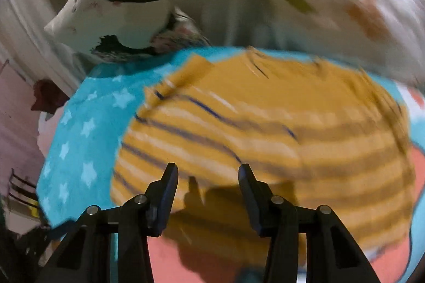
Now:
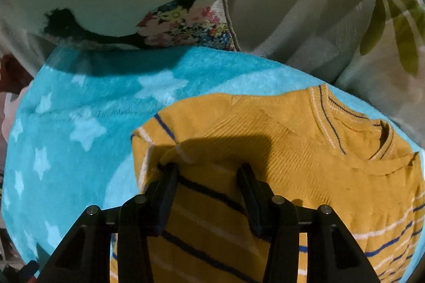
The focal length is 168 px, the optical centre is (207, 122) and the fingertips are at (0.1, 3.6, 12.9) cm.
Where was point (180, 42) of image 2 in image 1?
[174, 48]
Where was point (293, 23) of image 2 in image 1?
[236, 21]
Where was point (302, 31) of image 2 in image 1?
[243, 24]
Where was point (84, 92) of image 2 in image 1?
[121, 84]
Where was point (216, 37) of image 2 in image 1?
[194, 43]
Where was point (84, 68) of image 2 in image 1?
[120, 72]
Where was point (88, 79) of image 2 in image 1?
[123, 77]
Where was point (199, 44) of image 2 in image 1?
[184, 48]
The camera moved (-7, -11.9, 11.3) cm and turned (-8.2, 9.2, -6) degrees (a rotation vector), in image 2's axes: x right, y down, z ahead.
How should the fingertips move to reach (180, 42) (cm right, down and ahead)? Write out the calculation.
In image 1: (174, 48)
Lens distortion: too large to triangulate
Estimated depth ≈ 17.7 cm
Right of the camera ≈ -3.1 cm
Down from the camera ≈ -9.2 cm
From the fingertips = (right, down, depth) − fingertips = (-3.1, -9.2, 17.7) − (0.1, 3.6, 12.9) = (-3.2, -12.8, 4.8) cm
Would the fingertips close on that exact spot? no
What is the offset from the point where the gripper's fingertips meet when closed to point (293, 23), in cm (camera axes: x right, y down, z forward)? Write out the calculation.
In image 1: (236, 21)
Lens distortion: too large to triangulate
Estimated depth ≈ 15.7 cm
Right of the camera ≈ 10.4 cm
Down from the camera ≈ -12.1 cm
From the fingertips = (right, down, depth) − fingertips = (10.4, -12.1, 15.7) − (0.1, 3.6, 12.9) = (10.3, -15.7, 2.8) cm
Would the fingertips close on that exact spot? no
